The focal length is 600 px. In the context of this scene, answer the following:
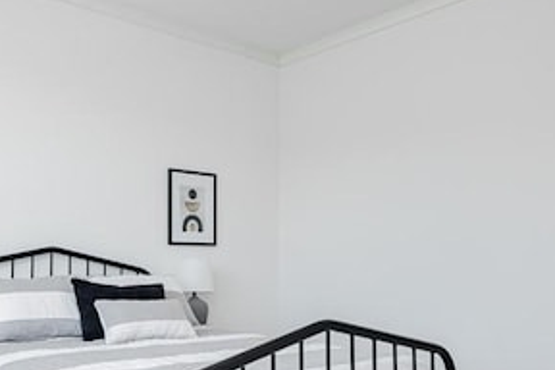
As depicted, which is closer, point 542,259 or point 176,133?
point 542,259

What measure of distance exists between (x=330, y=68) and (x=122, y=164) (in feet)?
6.14

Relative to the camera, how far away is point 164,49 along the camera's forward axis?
14.8 ft

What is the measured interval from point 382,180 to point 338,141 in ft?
1.70

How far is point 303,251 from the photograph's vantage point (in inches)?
198

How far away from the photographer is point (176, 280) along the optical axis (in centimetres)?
419

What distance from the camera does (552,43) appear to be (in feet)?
12.9

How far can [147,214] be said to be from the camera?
4.25 metres

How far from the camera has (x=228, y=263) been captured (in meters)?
4.80

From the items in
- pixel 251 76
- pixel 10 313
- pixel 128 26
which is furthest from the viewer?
pixel 251 76

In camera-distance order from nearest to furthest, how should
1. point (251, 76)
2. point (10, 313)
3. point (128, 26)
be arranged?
point (10, 313) < point (128, 26) < point (251, 76)

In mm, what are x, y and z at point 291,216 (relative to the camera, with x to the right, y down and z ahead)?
(98, 279, 5165)

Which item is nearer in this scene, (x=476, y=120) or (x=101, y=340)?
(x=101, y=340)

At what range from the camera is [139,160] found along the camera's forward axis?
14.0 feet

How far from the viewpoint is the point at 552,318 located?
373 cm

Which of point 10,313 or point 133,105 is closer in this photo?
point 10,313

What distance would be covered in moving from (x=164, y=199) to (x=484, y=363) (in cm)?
238

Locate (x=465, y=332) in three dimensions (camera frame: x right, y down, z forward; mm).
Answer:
(1179, 962, 4053)

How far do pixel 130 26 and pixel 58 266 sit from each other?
1789 mm

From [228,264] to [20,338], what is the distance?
221 cm

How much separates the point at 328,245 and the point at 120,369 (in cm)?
296

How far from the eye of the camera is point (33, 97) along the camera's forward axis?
368cm

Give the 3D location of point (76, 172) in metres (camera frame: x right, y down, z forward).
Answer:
(-1.33, -0.09, 3.85)
